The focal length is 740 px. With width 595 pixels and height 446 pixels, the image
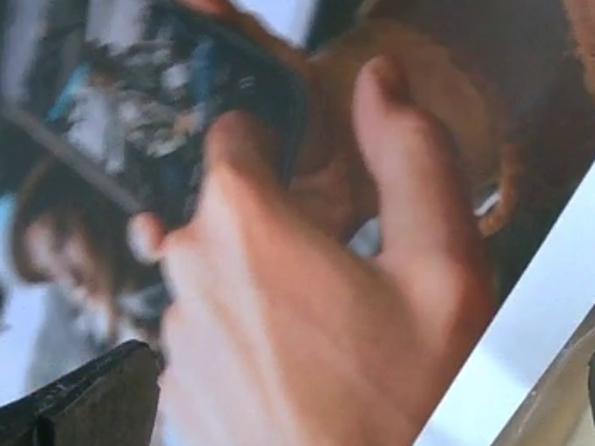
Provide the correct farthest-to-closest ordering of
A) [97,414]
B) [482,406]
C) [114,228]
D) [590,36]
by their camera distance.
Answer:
[114,228] → [482,406] → [590,36] → [97,414]

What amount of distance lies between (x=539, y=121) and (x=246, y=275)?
0.099 m

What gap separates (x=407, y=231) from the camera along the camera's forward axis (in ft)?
0.605

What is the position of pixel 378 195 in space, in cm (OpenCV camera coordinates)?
(2.1, -0.7, 18.6)

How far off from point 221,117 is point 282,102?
2.5 centimetres

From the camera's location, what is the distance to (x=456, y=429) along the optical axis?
18.5 centimetres

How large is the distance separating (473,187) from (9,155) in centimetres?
19.8

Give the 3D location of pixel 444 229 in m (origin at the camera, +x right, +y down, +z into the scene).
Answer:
(0.036, 0.002, 0.179)

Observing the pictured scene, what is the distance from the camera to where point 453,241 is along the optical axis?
0.585 ft

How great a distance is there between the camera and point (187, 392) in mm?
252

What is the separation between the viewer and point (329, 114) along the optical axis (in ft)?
0.630

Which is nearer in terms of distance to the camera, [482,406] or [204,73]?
[482,406]

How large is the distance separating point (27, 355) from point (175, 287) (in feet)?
0.372

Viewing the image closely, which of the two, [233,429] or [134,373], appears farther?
[233,429]

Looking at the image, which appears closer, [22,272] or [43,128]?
[43,128]

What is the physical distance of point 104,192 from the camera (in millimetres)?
266

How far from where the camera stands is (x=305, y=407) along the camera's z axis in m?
0.215

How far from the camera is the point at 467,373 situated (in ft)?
0.595

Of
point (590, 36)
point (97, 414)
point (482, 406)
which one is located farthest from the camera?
point (482, 406)

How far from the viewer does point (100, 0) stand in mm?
246

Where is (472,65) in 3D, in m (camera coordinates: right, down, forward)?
(0.040, -0.036, 0.168)

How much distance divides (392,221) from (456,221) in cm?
1.7
